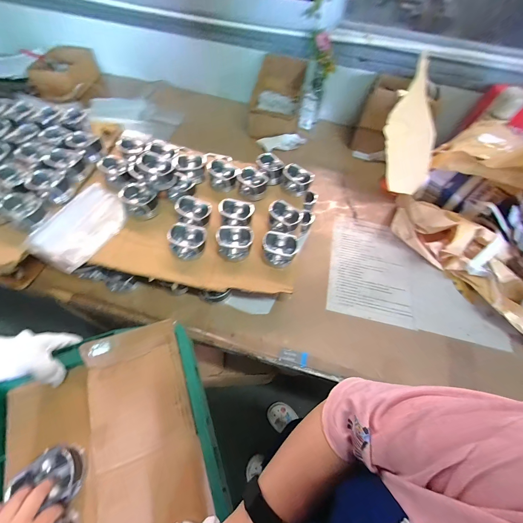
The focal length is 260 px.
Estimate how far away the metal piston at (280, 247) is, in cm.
55.2
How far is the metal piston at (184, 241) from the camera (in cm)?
55.5
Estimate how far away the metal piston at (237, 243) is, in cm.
56.2
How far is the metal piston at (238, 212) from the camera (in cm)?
60.4
